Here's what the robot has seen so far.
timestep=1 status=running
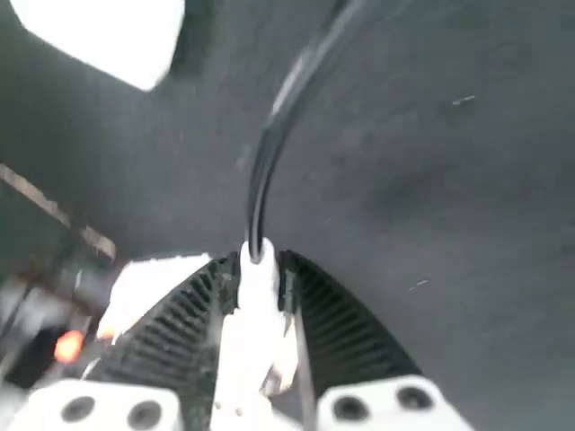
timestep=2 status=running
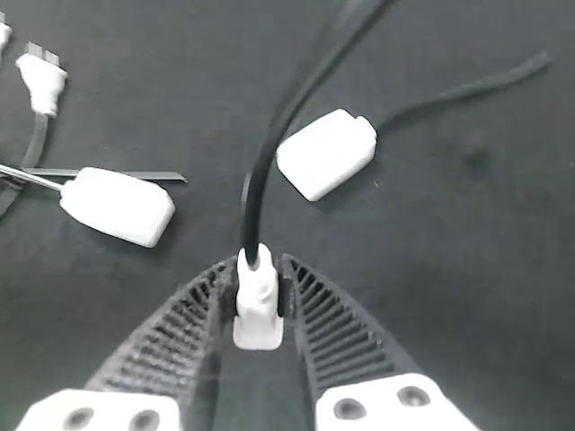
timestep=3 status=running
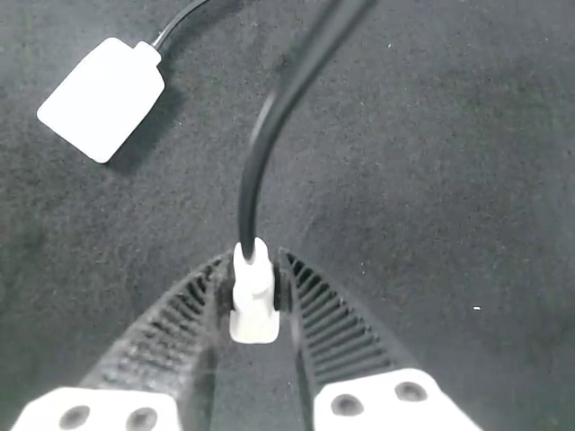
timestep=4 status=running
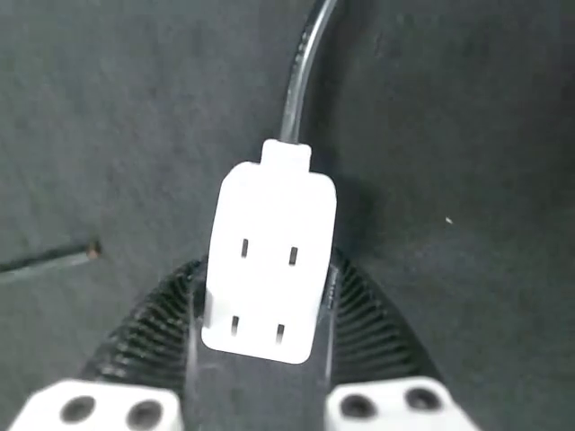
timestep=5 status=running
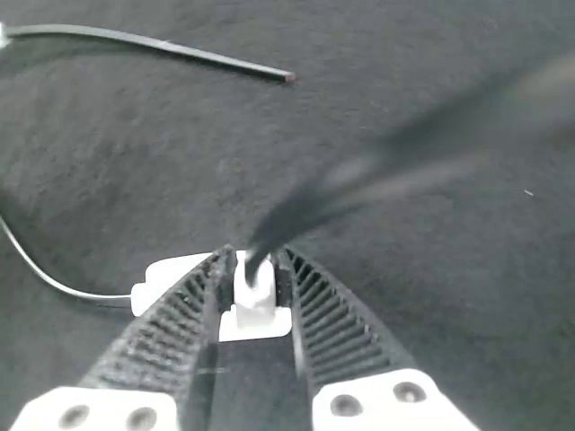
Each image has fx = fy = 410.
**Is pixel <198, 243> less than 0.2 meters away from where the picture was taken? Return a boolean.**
True

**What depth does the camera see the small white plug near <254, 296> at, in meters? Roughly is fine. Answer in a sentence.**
It's about 0.12 meters away.

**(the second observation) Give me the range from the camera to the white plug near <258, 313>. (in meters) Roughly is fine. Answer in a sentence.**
The camera is 0.12 meters from the white plug near <258, 313>.

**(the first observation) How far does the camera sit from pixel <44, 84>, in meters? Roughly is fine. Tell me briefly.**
Somewhere near 0.16 meters.

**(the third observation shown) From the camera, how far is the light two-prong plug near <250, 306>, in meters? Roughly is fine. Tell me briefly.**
Somewhere near 0.12 meters.

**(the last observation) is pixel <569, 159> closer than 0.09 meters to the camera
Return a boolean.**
False

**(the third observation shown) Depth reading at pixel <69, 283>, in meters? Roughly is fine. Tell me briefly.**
Approximately 0.18 meters.

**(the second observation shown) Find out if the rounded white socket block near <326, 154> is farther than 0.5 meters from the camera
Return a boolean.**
False

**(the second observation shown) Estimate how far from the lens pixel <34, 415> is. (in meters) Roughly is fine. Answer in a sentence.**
It's 0.07 meters away.

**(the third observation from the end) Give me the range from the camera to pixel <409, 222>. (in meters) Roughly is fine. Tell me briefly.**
Looks like 0.18 meters.

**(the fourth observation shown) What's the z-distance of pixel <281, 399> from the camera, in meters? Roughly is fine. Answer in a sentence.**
It's 0.16 meters away.

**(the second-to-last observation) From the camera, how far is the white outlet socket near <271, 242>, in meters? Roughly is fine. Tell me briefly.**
About 0.11 meters from the camera.

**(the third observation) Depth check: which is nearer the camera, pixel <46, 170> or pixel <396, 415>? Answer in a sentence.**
Pixel <396, 415> is closest.

